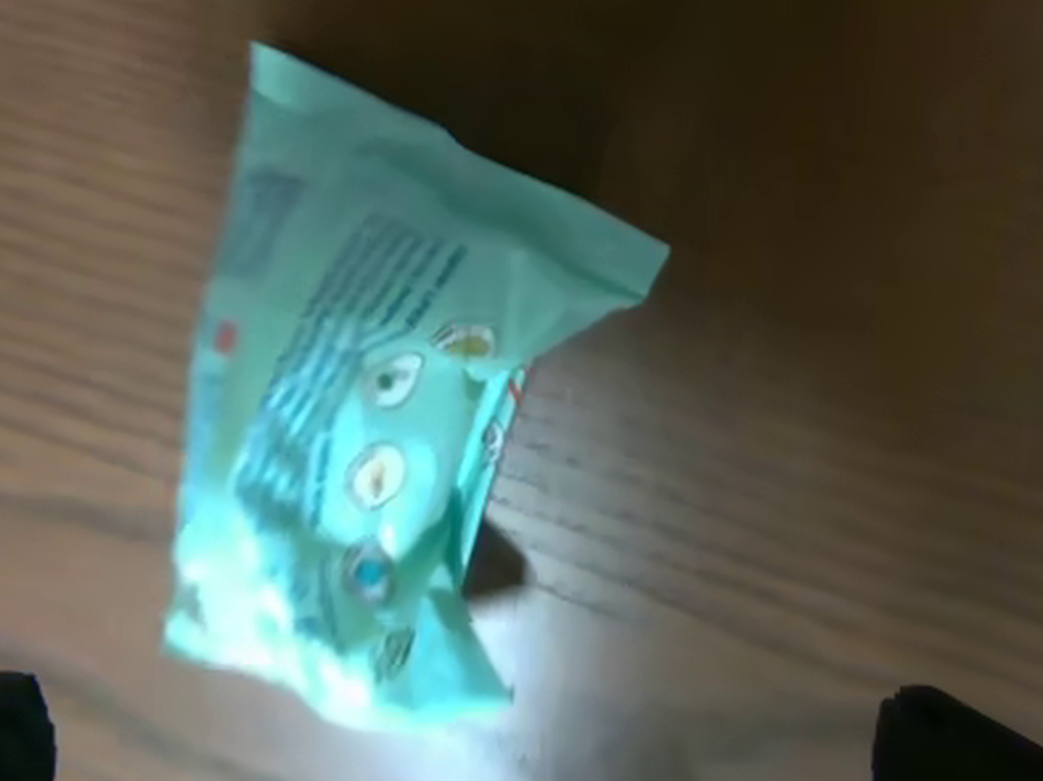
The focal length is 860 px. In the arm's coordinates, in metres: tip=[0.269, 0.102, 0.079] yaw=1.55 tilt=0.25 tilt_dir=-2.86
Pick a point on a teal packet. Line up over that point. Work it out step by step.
Teal packet: at (374, 448)
Going straight down, the gripper lands at: (487, 504)
Error right in the image ≈ -0.019 m
Error up in the image ≈ 0.017 m
Image right, in the arm's axes = (cos(yaw), sin(yaw)) = (cos(1.55), sin(1.55)) = (0.021, 1.000)
Image up, in the arm's axes = (-sin(yaw), cos(yaw)) = (-1.000, 0.021)
Move = error right × image right + error up × image up = -0.019 × (0.021, 1.000) + 0.017 × (-1.000, 0.021) = (-0.017, -0.019) m
Target = tip + move = (0.269, 0.102) + (-0.017, -0.019) = (0.252, 0.083) m
Distance to move = √((-0.017)² + (-0.019)²) = 0.025 m
Lined up to begin with (within 0.02 m)? 0.025 ≥ 0.02, so no
